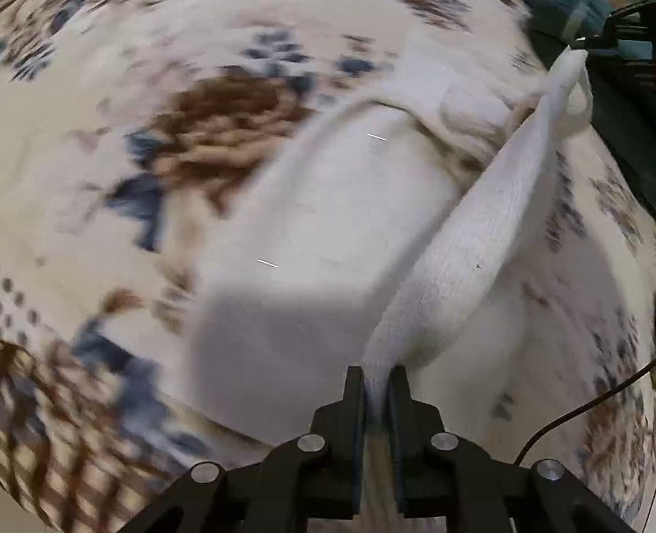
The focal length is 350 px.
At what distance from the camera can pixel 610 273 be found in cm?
43.3

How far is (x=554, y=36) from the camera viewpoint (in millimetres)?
515

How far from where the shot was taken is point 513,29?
0.57m

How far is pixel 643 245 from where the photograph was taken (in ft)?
1.71

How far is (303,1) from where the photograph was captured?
32.4 centimetres

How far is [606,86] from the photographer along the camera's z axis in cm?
48.2

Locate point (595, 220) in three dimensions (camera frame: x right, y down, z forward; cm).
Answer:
(44.8, -8.5, 45.2)

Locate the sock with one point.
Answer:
(458, 240)

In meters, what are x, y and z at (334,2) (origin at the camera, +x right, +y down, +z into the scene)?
(-0.005, -0.337, 0.346)

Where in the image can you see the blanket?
(89, 72)

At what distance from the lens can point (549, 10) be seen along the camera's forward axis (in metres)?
0.49

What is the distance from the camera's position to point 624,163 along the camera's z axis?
0.55m
